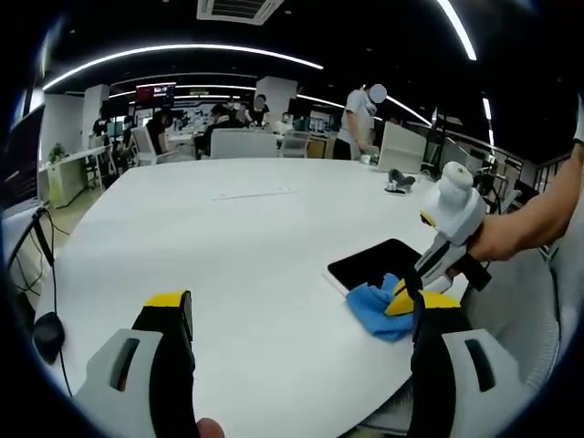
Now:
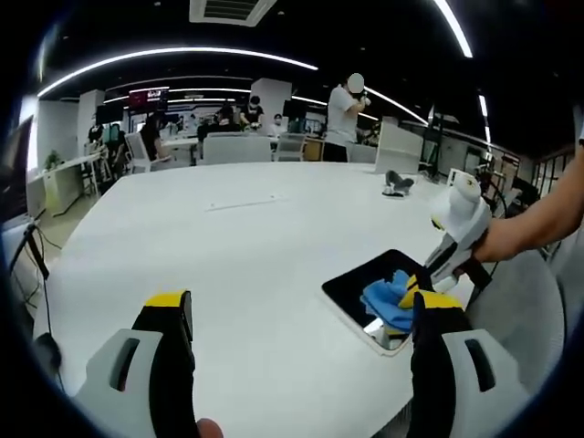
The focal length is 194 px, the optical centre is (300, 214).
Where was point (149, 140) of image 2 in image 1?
[154, 135]
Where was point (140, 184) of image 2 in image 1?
[145, 177]
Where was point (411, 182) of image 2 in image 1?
[412, 180]
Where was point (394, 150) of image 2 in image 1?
[398, 149]
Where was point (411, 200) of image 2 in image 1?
[413, 197]
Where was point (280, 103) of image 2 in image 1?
[285, 101]
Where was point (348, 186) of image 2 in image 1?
[351, 182]
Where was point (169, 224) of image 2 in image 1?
[178, 212]
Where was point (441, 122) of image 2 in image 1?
[444, 124]
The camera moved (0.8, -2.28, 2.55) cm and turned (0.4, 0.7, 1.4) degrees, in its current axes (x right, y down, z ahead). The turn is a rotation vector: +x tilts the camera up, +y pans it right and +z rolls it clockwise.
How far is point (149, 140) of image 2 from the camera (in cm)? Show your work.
In image 1: (154, 135)
Lens distortion: too large to triangulate
Estimated depth ≈ 150.5 cm
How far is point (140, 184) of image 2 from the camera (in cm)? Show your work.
In image 1: (145, 177)
Lens distortion: too large to triangulate
Estimated depth ≈ 72.2 cm
